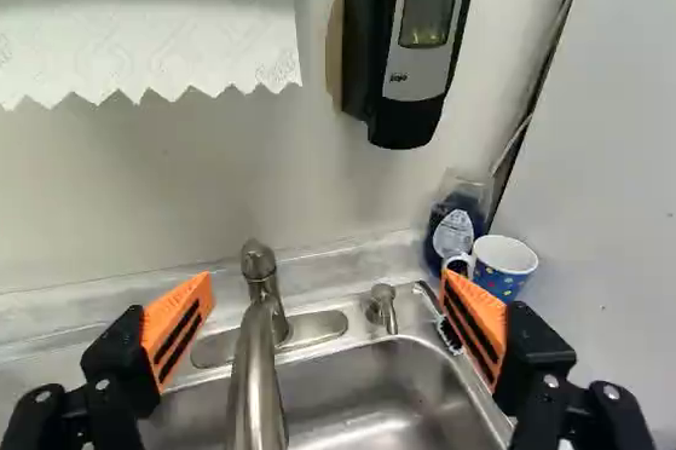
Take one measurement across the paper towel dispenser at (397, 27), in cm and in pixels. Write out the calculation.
Real span ≈ 12.7 cm
Opposite edges: (344, 25), (462, 30)
Span in pixels = √((462 - 344)² + (30 - 25)²) = 118 px
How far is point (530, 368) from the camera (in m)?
0.107
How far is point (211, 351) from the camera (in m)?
0.459
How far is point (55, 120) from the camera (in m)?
0.328
